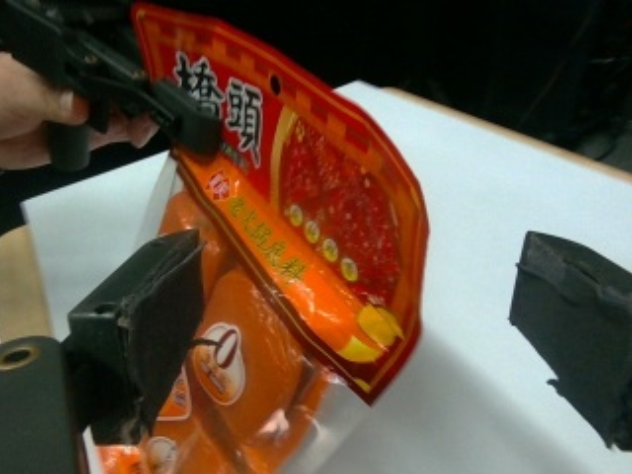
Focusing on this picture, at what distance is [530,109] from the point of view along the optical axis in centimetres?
146.1

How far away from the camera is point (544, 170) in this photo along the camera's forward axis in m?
0.435

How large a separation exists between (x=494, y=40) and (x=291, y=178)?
1.437 meters

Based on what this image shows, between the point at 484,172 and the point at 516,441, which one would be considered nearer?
the point at 516,441

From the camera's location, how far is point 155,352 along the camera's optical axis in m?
0.073

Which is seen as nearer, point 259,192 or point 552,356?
point 552,356

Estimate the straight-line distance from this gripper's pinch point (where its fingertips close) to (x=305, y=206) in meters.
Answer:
0.068

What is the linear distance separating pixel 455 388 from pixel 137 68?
0.255 metres

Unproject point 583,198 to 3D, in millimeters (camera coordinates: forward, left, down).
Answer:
(395, -248, -36)

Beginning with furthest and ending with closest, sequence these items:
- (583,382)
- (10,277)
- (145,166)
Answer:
1. (145,166)
2. (10,277)
3. (583,382)

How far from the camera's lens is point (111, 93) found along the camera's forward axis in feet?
0.679

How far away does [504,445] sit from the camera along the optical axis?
0.236 m

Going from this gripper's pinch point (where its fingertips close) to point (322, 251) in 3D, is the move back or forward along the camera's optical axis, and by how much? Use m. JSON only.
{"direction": "forward", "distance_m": 0.061}

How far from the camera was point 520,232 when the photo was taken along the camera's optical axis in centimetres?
36.8

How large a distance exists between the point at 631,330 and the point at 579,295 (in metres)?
0.011

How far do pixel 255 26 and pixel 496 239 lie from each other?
1084 millimetres

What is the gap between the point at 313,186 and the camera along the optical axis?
171 millimetres

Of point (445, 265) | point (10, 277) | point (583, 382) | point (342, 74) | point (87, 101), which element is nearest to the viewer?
point (583, 382)

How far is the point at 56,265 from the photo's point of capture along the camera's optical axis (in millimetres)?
406

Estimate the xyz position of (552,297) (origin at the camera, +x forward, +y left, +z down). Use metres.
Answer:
(0.085, -0.047, 0.012)

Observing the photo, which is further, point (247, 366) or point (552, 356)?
point (247, 366)

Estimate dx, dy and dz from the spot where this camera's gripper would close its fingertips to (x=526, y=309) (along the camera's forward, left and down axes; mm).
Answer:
(-19, -37, 9)

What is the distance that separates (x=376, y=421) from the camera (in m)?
0.255

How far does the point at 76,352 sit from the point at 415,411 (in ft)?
0.761

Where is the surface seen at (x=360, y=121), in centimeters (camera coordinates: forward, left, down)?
(14.7, -1.5, -4.0)

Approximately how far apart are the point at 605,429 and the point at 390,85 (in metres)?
1.683

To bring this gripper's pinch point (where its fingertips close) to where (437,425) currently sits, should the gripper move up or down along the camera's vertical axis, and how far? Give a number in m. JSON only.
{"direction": "down", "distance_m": 0.103}
